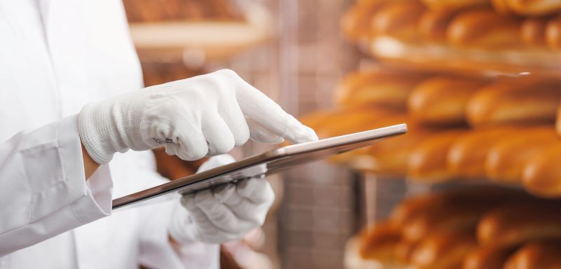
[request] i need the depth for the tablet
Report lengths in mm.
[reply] 827 millimetres.
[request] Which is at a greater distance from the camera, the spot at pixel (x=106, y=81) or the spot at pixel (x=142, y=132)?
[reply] The spot at pixel (x=106, y=81).
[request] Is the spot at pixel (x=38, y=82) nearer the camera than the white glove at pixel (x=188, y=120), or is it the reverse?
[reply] The white glove at pixel (x=188, y=120).
